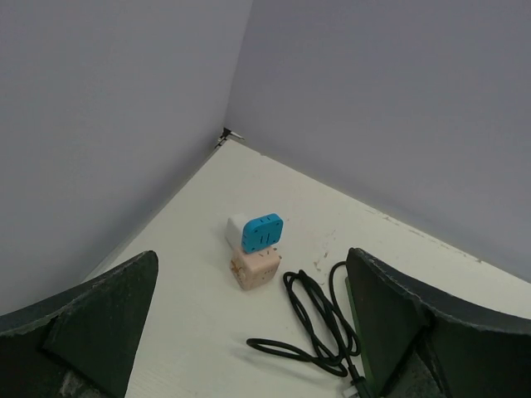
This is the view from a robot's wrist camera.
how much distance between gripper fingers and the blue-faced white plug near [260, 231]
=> Around 333 mm, I'd say.
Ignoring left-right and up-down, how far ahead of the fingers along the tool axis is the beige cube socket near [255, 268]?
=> 169 mm in the pointing direction.
